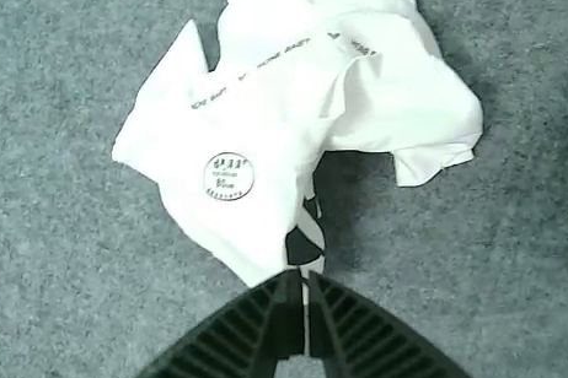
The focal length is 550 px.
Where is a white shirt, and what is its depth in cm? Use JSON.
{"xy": [300, 103], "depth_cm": 24.6}
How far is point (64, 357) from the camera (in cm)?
33.6
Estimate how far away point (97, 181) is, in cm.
34.5
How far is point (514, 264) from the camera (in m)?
0.282
